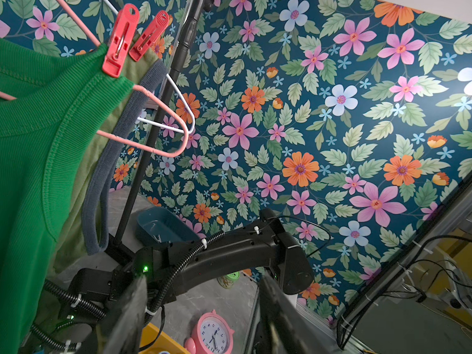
**Question:** What's the distance from my viewpoint to the red clothespin @ (x=128, y=16)?
Options: 33 cm | 10 cm | 62 cm | 18 cm
**Answer:** 18 cm

**Question:** Is the red clothespin @ (x=128, y=16) further left than the gripper is?
Options: No | Yes
**Answer:** Yes

**Question:** Give the vertical distance between the gripper's pointing direction and the red clothespin @ (x=128, y=16) in the hand-mounted camera view.
Options: up 12 cm | down 12 cm
**Answer:** up 12 cm

